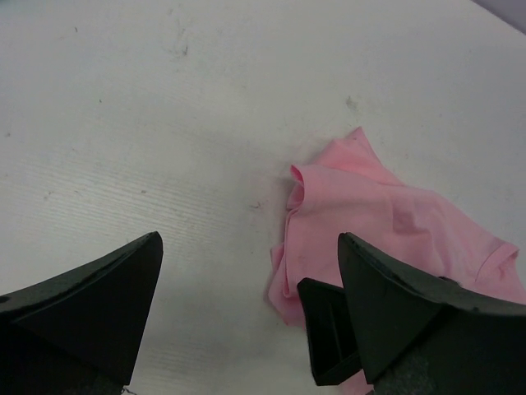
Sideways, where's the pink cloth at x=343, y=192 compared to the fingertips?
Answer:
Right by 3 in
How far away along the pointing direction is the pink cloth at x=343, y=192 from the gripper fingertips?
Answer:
4 in
